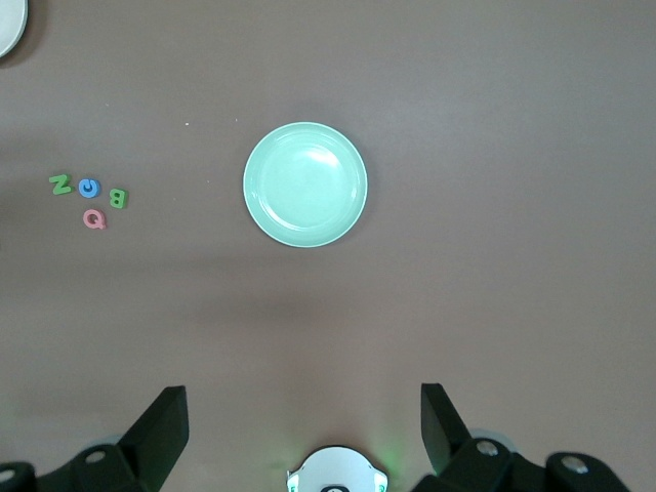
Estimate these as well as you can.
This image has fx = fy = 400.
Where along the depth axis is the surface at x=46, y=107, counting from the camera?
647 millimetres
Is the surface at x=112, y=329 in excess of 1500 millimetres from the lens?
no
Tell me how far into the scene the surface at x=302, y=248 sits, measured from the camera.
675 millimetres
Give me the range from the camera to the surface at x=87, y=422.
749 millimetres
From where this photo was taken, how far away is the surface at x=611, y=337?
685 millimetres
